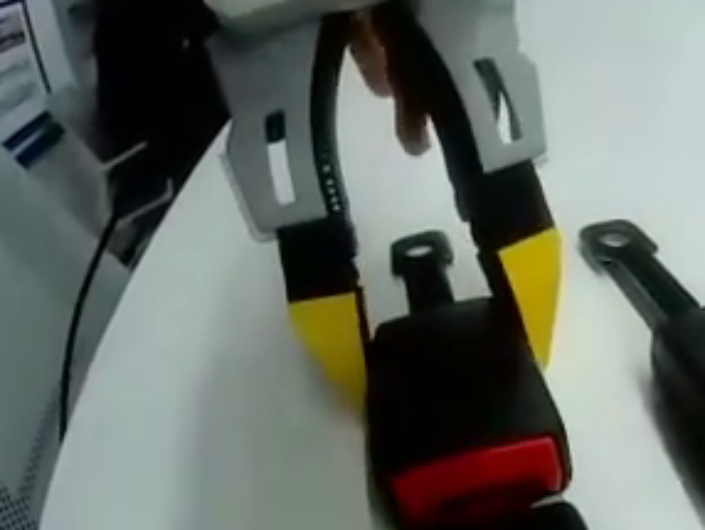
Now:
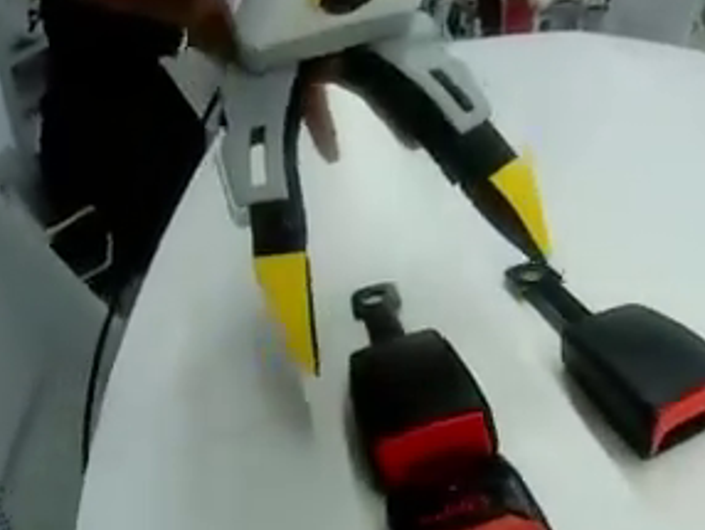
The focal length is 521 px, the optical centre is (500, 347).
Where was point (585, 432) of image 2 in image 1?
[672, 476]
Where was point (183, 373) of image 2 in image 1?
[179, 343]
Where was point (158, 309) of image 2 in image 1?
[171, 260]
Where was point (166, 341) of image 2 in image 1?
[170, 300]
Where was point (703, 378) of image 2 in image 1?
out of view
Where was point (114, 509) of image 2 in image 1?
[82, 512]
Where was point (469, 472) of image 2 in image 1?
out of view
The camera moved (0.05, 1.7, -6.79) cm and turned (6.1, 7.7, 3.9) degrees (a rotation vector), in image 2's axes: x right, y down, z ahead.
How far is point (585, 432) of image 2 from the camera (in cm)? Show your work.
Match in image 1: (672, 476)
Lens distortion: too large to triangulate
Depth: about 21.4 cm
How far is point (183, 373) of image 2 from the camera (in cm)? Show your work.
Match in image 1: (179, 343)
Lens distortion: too large to triangulate
Depth: about 26.5 cm
